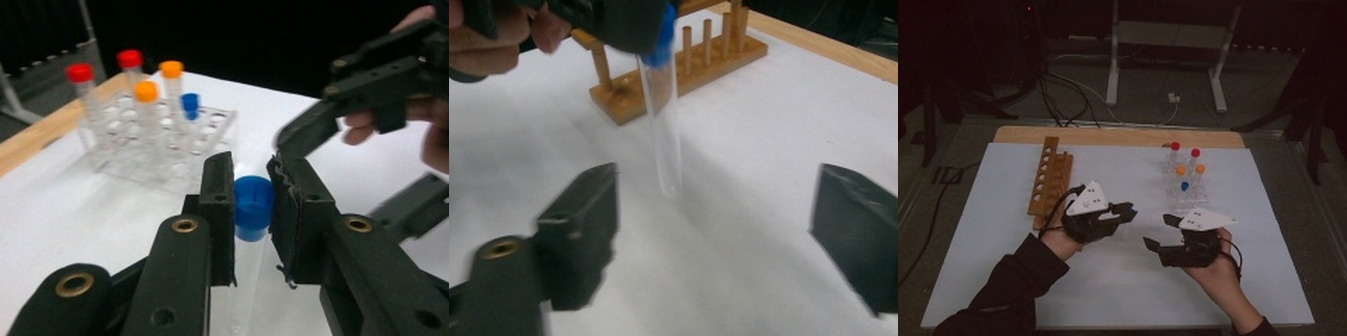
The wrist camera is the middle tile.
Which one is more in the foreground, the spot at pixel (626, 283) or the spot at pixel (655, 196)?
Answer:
the spot at pixel (626, 283)
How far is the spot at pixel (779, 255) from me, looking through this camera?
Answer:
22.4cm
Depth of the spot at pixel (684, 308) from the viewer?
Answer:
20.4cm
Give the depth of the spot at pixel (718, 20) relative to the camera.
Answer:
51.7cm
